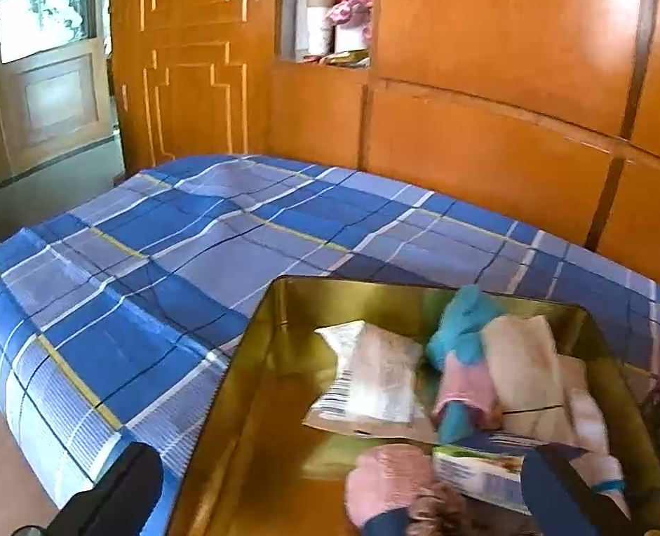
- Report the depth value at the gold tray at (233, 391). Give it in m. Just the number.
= 0.27
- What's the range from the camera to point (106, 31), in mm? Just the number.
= 2779
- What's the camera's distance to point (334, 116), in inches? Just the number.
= 28
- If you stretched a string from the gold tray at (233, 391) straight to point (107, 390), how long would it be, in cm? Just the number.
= 12
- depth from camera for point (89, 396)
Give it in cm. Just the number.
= 29
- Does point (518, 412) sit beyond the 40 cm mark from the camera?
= Nope.
